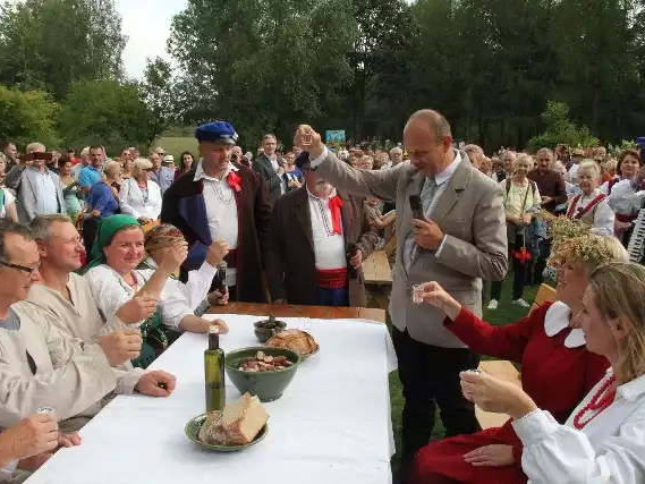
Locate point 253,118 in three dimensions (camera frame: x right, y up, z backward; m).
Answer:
(-3.65, 6.52, -30.12)

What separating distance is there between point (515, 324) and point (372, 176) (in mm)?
1228

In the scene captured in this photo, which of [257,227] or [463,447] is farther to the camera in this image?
[257,227]

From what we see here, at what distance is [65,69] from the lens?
34.0 meters

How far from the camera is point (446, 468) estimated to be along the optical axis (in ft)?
7.33

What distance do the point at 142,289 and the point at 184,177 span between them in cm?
153

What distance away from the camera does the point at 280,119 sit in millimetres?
31145

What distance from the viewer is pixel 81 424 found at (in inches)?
91.2

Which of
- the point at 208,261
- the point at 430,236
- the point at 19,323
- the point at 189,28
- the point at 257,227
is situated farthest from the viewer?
the point at 189,28

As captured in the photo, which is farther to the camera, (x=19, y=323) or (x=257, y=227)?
(x=257, y=227)

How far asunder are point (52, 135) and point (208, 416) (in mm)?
22810

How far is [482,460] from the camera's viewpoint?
221 cm

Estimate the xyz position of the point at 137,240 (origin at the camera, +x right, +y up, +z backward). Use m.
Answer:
(-0.95, 0.01, -2.93)

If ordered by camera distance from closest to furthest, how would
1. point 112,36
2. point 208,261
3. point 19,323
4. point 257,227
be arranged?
point 19,323
point 208,261
point 257,227
point 112,36

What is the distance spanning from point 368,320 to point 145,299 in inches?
48.4

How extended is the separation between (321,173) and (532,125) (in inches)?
1266

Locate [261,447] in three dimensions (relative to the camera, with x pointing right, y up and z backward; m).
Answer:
(-0.19, -0.63, -1.75)

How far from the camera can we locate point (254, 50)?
30404mm

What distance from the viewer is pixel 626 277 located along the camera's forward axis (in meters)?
1.60

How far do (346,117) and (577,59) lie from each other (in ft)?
47.7

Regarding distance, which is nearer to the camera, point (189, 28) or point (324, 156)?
point (324, 156)

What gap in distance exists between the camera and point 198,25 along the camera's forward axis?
2992cm

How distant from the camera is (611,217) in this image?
5.08 m
